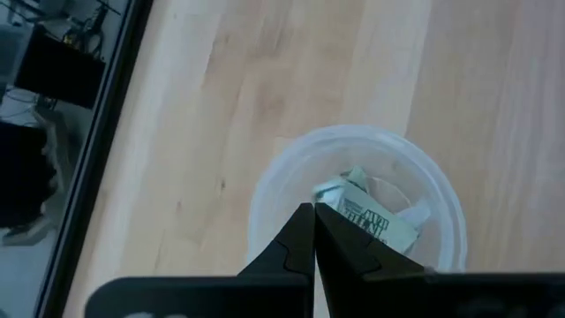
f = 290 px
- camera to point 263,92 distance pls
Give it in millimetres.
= 237
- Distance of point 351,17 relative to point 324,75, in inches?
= 1.9
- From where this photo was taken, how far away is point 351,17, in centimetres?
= 21.5
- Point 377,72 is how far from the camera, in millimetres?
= 198
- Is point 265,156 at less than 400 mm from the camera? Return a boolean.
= true
